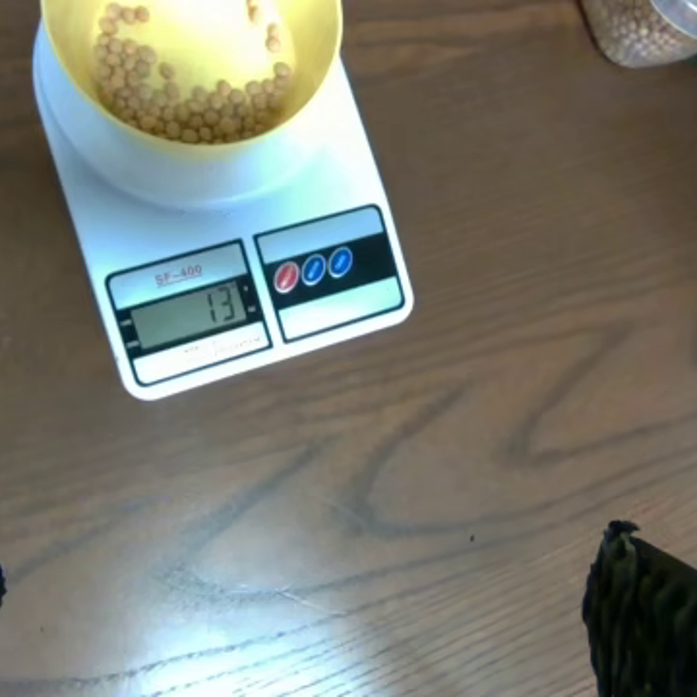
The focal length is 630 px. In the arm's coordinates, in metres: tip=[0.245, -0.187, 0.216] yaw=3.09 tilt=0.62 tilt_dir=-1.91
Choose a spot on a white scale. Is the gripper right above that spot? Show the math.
White scale: at (237, 283)
Where the gripper would land: (203, 475)
Error right in the image ≈ 0.011 m
Error up in the image ≈ 0.094 m
Image right, in the arm's axes = (cos(yaw), sin(yaw)) = (cos(3.09), sin(3.09)) = (-0.999, 0.052)
Image up, in the arm's axes = (-sin(yaw), cos(yaw)) = (-0.052, -0.999)
Move = error right × image right + error up × image up = 0.011 × (-0.999, 0.052) + 0.094 × (-0.052, -0.999) = (-0.016, -0.093) m
New position = tip + move = (0.245, -0.187) + (-0.016, -0.093) = (0.229, -0.280) m
Length of the move = √((-0.016)² + (-0.093)²) = 0.094 m
Lined up (within 0.02 m)? 0.094 ≥ 0.02, so no
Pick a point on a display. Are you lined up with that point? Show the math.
Display: at (202, 310)
Where the gripper would land: (203, 475)
Error right in the image ≈ -0.004 m
Error up in the image ≈ 0.080 m
Image right, in the arm's axes = (cos(yaw), sin(yaw)) = (cos(3.09), sin(3.09)) = (-0.999, 0.052)
Image up, in the arm's axes = (-sin(yaw), cos(yaw)) = (-0.052, -0.999)
Move = error right × image right + error up × image up = -0.004 × (-0.999, 0.052) + 0.080 × (-0.052, -0.999) = (0.000, -0.080) m
New position = tip + move = (0.245, -0.187) + (0.000, -0.080) = (0.245, -0.267) m
Length of the move = √(0.000² + (-0.080)²) = 0.080 m
Lined up (within 0.02 m)? 0.080 ≥ 0.02, so no
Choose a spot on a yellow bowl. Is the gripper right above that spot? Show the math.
Yellow bowl: at (206, 39)
Where the gripper would land: (203, 475)
Error right in the image ≈ -0.008 m
Error up in the image ≈ 0.202 m
Image right, in the arm's axes = (cos(yaw), sin(yaw)) = (cos(3.09), sin(3.09)) = (-0.999, 0.052)
Image up, in the arm's axes = (-sin(yaw), cos(yaw)) = (-0.052, -0.999)
Move = error right × image right + error up × image up = -0.008 × (-0.999, 0.052) + 0.202 × (-0.052, -0.999) = (-0.003, -0.202) m
New position = tip + move = (0.245, -0.187) + (-0.003, -0.202) = (0.242, -0.389) m
Length of the move = √((-0.003)² + (-0.202)²) = 0.202 m
Lined up (within 0.02 m)? 0.202 ≥ 0.02, so no
